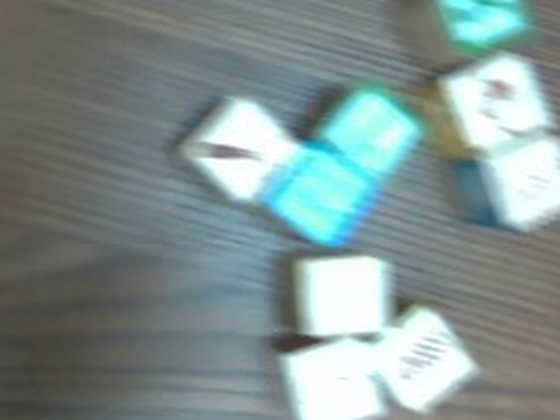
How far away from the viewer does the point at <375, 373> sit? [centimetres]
29.5 cm.
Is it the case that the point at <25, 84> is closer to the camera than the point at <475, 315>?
Yep.
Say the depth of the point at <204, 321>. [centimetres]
I'd say 30.4 cm.
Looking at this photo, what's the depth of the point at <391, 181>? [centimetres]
Estimated at 32.3 cm.
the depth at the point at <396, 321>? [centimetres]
Around 29.4 cm.
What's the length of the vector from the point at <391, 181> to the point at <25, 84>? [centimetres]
I get 15.8 cm.
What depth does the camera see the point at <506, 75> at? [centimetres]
Depth: 30.4 cm.
